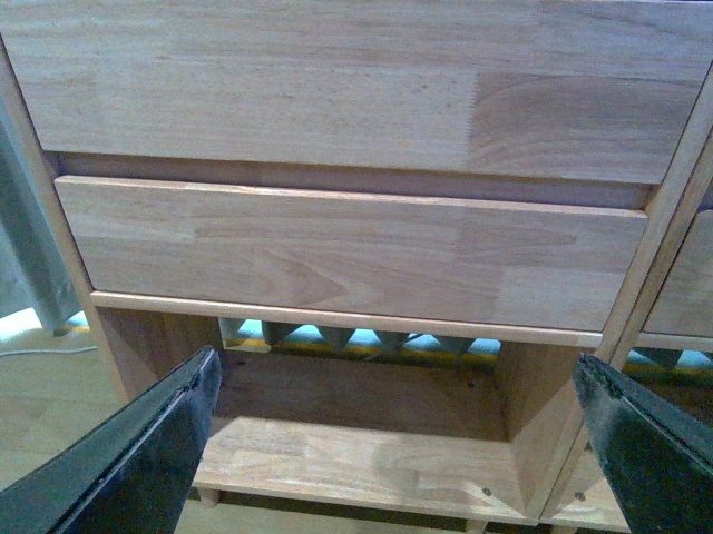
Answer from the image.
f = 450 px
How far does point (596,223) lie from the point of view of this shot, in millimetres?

It's roughly 363 mm from the lens.

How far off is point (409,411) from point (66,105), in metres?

Roughly 0.636 m in a straight line.

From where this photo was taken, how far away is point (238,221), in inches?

Looks like 15.8 in.

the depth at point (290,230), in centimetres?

Roughly 40.0 cm from the viewpoint.

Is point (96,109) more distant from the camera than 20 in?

no

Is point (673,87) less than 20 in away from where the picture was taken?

yes

